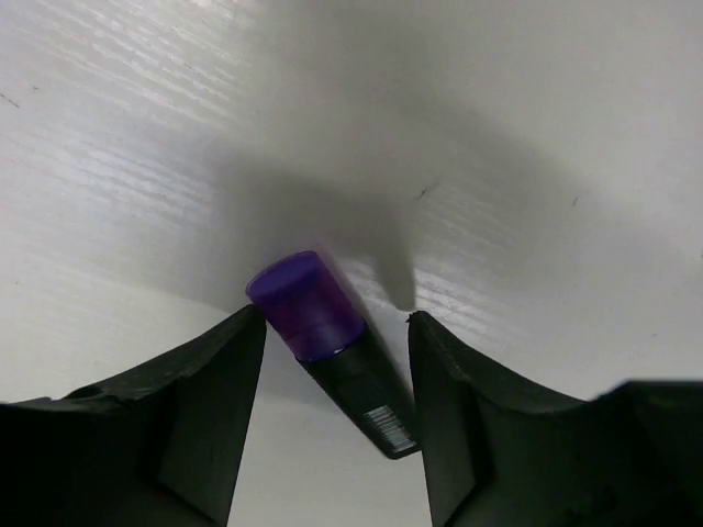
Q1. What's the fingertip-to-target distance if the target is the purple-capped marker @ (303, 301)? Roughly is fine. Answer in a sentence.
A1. The straight-line distance between the gripper tips and the purple-capped marker @ (303, 301) is 2 cm.

